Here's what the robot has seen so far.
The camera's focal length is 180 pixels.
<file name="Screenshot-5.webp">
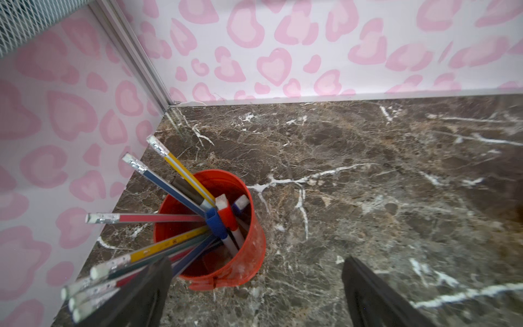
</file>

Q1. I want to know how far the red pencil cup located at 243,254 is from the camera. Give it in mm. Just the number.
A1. 152

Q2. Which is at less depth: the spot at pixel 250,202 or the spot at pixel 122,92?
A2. spot at pixel 250,202

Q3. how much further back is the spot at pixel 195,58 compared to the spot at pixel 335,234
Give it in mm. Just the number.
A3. 153

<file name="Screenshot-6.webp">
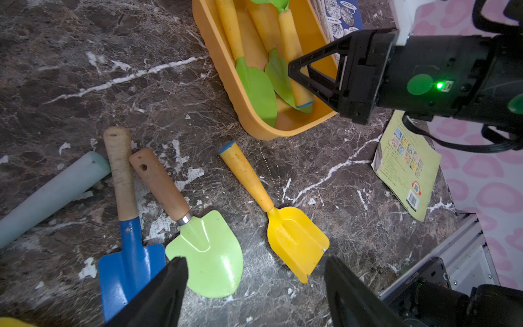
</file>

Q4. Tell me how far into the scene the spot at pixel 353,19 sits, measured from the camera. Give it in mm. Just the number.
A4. 366

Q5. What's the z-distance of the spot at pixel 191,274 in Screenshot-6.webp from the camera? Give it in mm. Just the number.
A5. 216

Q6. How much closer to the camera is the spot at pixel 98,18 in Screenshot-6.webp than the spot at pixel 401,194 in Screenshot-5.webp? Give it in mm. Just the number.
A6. 40

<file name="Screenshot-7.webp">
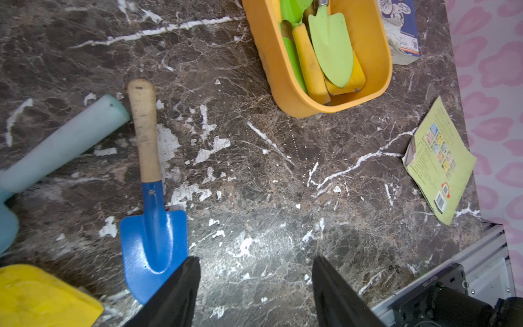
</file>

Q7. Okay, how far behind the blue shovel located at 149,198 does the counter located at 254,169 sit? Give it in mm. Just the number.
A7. 55

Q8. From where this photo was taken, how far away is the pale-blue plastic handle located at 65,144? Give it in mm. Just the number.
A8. 151

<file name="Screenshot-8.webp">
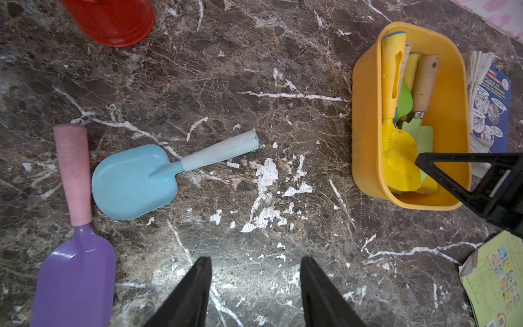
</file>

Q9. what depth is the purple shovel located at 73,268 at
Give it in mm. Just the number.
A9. 197

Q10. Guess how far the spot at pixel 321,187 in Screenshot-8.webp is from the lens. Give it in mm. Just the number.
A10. 284

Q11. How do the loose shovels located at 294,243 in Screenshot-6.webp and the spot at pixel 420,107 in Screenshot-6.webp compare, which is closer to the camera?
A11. spot at pixel 420,107 in Screenshot-6.webp

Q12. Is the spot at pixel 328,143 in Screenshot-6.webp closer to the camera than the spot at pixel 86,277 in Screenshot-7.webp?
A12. no

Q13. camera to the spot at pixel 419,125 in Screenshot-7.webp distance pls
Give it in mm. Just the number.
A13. 356

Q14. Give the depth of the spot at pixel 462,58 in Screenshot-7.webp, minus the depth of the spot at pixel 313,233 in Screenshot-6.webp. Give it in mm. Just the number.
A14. 213

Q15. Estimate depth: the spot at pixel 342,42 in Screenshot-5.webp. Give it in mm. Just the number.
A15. 339

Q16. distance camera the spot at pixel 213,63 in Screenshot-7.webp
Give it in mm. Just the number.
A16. 224

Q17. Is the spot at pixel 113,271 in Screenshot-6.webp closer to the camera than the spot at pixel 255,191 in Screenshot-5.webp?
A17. yes

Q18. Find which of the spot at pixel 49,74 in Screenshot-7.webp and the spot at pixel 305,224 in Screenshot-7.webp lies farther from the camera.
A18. spot at pixel 305,224 in Screenshot-7.webp

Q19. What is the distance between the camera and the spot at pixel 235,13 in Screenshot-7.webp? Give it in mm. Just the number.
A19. 239

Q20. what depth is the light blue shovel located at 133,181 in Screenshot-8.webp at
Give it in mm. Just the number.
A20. 219

